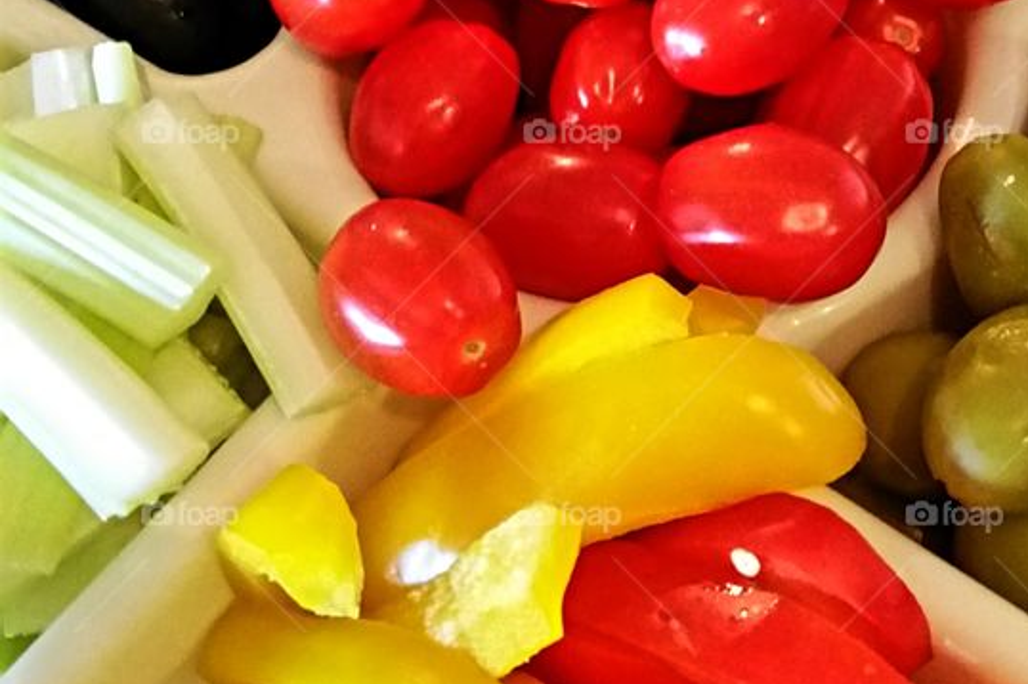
Does the red cherry tomato at pixel <769, 214> fall at a range of less than 30 cm from the camera? Format: JSON
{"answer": false}
How far does the celery stick at pixel <241, 247> lie from the point of view of this shot? Give it in cm. Format: JSON
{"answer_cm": 39.4}
Length of the straight line joining the red cherry tomato at pixel <769, 214> and the celery stick at pixel <241, 247>? Give it in cm. Format: JSON
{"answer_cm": 7.5}
How far from the point at <23, 404> is the point at <448, 549>? Give it in cm. Format: JSON
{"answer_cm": 5.9}
Report the depth value at the point at <23, 404>. Give it in cm. Format: JSON
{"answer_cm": 36.5}
